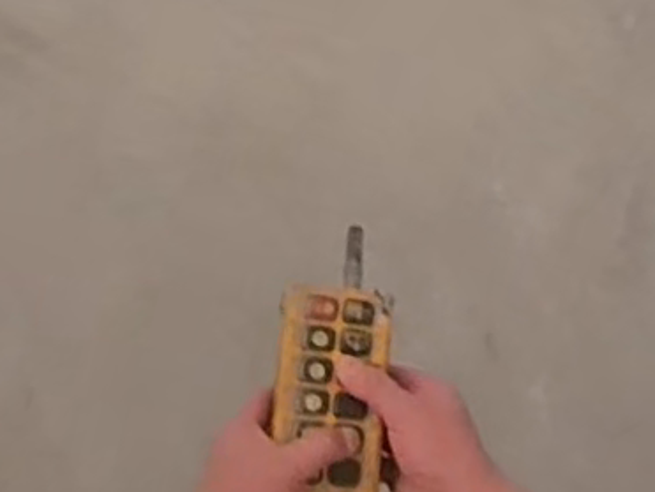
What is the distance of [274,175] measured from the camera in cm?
170.9

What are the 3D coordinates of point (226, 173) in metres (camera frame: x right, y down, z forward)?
(-0.163, -0.118, 1.728)

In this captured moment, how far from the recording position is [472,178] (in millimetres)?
1632

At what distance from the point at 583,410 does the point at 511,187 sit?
0.347 m

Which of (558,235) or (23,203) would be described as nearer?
(558,235)

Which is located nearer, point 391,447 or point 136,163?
point 391,447

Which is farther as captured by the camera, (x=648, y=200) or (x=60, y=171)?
(x=60, y=171)

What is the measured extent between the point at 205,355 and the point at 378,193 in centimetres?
36.7

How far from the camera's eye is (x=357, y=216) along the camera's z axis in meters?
1.667

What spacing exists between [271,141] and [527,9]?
0.466 meters

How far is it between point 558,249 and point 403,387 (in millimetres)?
935

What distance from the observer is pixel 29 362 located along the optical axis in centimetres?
170.3

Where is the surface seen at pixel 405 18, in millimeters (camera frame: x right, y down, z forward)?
(127, -374, 1714)

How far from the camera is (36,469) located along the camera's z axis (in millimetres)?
1608

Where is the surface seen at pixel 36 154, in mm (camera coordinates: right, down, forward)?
(-488, -155, 1803)

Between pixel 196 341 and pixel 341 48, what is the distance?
20.71 inches

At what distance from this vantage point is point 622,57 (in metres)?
1.616

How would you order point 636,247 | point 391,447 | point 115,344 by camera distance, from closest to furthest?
point 391,447 < point 636,247 < point 115,344

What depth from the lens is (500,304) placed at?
5.106ft

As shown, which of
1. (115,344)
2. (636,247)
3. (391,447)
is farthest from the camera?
(115,344)

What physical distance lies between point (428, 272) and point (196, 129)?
18.05 inches

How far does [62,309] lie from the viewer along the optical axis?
172.4 cm

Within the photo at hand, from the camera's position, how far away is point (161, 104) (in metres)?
1.770
